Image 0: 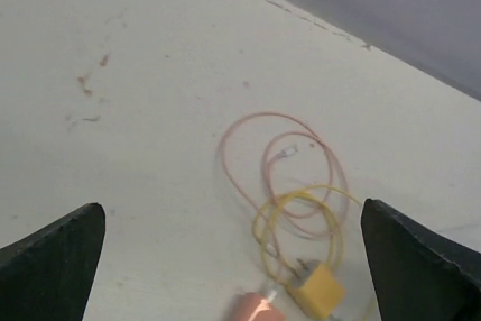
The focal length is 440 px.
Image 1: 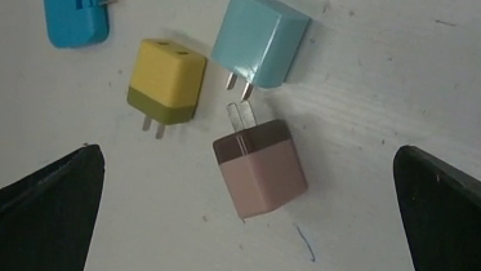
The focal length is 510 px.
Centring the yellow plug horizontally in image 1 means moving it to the right.
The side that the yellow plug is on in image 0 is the right.
